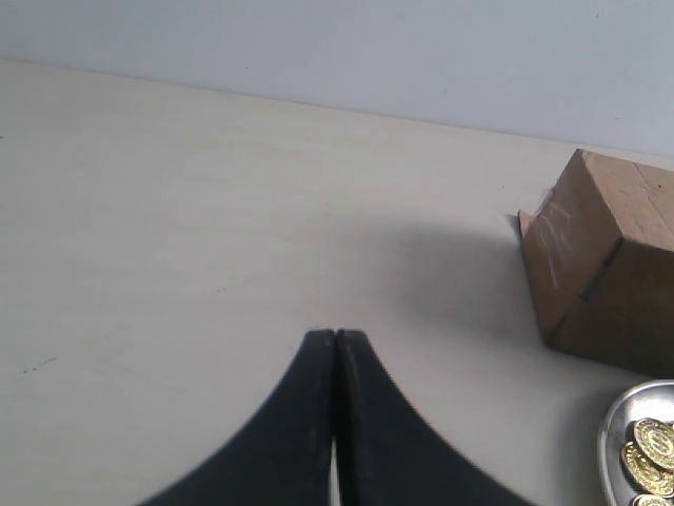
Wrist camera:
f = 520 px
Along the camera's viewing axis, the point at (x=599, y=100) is 70.0 cm out.
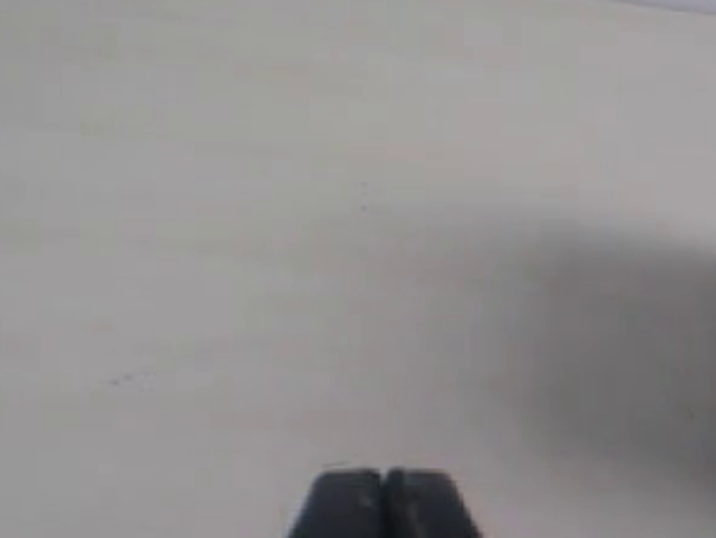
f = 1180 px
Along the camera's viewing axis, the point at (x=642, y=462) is 38.8 cm out.
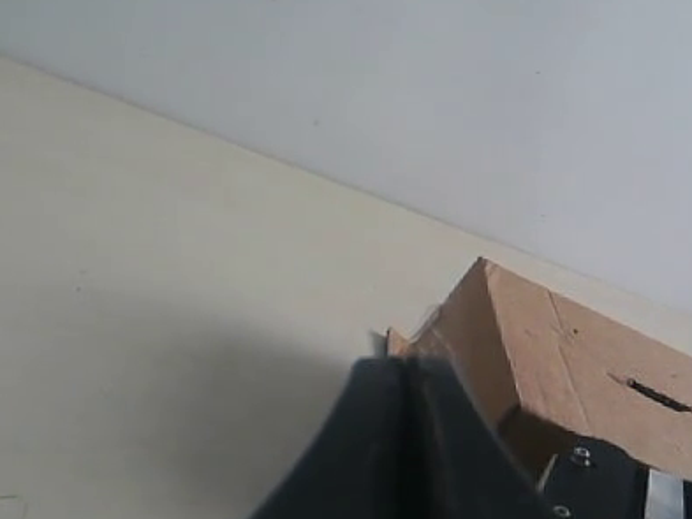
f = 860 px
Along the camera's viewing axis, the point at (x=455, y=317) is 48.1 cm out.
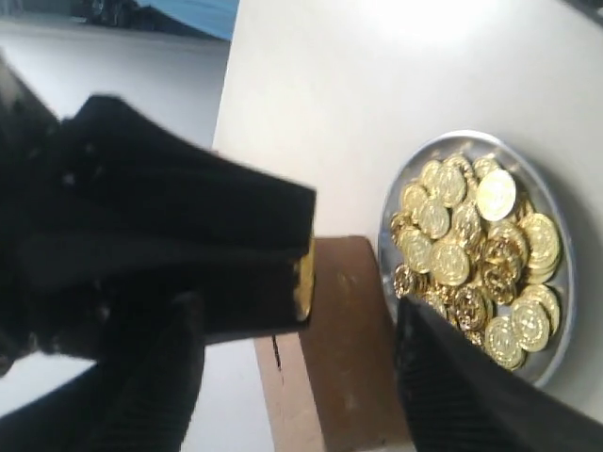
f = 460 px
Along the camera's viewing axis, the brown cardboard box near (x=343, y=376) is 40.6 cm out.
